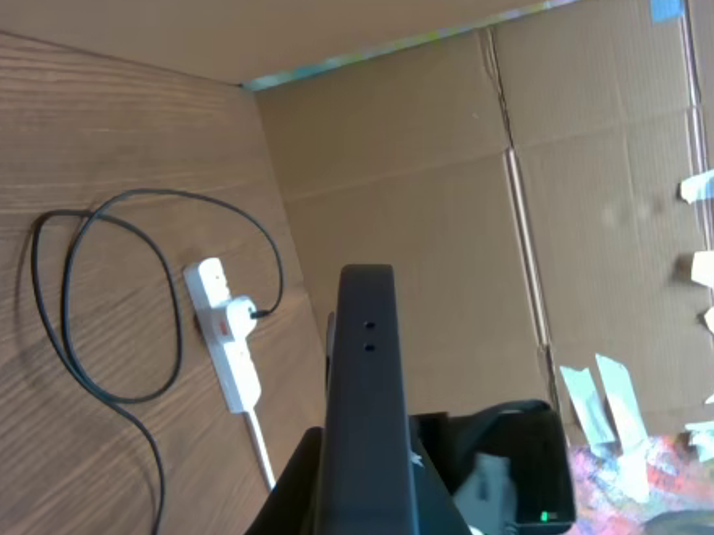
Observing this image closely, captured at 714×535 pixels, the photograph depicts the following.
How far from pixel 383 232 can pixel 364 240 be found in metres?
0.041

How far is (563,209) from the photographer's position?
935 millimetres

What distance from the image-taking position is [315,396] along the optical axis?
1001 millimetres

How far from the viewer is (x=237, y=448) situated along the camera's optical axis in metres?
0.702

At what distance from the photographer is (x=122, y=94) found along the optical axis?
2.017ft

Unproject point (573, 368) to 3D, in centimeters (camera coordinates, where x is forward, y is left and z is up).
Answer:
(99.8, -41.5, -19.4)

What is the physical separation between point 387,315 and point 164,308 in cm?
55.9

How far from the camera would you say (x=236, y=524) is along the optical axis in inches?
26.10

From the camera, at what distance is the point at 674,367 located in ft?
3.162

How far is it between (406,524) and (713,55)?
1.033 m

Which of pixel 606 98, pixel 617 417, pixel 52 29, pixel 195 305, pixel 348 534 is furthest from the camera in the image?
pixel 617 417

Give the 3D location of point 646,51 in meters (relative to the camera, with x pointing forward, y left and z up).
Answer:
(0.854, -0.479, 0.358)

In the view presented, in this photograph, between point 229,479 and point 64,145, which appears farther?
point 229,479

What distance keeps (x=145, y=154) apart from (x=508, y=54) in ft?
2.032

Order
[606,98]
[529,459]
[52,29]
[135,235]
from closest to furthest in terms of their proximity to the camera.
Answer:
[529,459] → [52,29] → [135,235] → [606,98]

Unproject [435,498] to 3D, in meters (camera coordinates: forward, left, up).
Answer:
(0.068, -0.010, -0.030)

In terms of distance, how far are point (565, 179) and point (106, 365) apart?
0.778m

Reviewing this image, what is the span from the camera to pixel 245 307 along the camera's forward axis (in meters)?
0.681

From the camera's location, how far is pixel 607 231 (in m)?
0.930

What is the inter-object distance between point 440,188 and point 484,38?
26.7cm

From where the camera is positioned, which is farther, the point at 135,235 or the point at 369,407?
the point at 135,235

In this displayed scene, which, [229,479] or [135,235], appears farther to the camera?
[229,479]

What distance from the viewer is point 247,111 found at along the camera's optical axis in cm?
95.1
